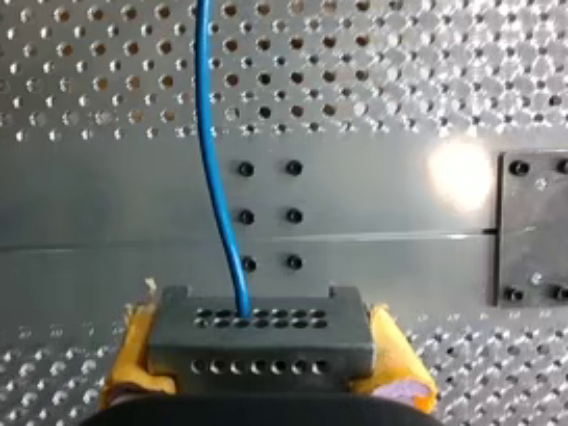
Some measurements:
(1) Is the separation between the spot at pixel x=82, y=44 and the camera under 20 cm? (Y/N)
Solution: N
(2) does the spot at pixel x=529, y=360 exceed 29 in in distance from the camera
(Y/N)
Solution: N
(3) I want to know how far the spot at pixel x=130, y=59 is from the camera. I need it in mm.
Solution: Approx. 382 mm
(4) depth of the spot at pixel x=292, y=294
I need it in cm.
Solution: Approx. 40.7 cm
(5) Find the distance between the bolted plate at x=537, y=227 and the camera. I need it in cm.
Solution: Approx. 40.8 cm
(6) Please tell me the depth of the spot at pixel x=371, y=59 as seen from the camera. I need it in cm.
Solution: Approx. 39.3 cm
